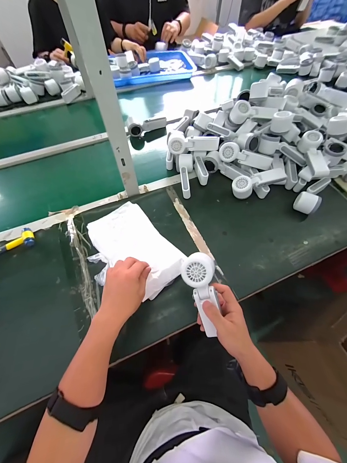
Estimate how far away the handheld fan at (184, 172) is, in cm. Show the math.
Opposite edges: (185, 153), (185, 199)
True size: about 14.9 cm
Size in pixels = 199 - 153 = 46 px
Focal length: about 200 px
Depth = focal length * true size / size in pixels = 200 * 14.9 / 46 = 64.8 cm
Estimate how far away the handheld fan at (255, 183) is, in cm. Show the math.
Opposite edges: (231, 189), (286, 178)
True size: about 17.8 cm
Size in pixels = sqrt((286 - 231)^2 + (189 - 178)^2) = 56 px
Depth = focal length * true size / size in pixels = 200 * 17.8 / 56 = 63.6 cm
